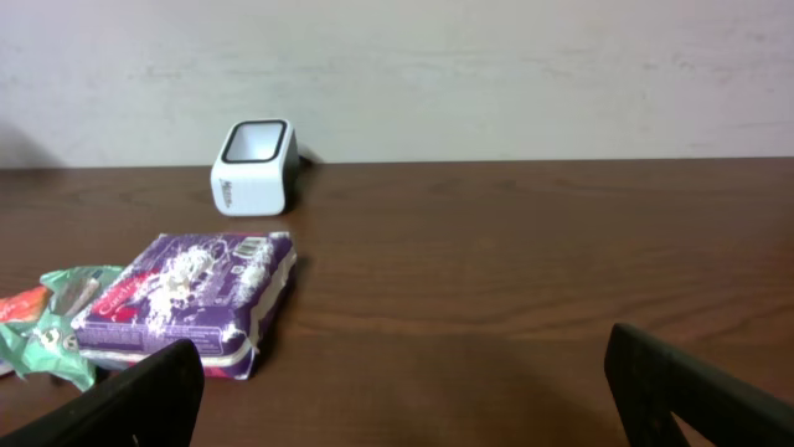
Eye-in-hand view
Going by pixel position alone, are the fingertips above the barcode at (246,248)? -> No
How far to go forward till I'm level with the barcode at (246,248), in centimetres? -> 22.4 cm
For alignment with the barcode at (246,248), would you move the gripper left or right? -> Left
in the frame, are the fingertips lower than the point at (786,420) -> No
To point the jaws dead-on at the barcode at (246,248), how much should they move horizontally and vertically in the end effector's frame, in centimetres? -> 12.5 cm to the left; 8.9 cm down
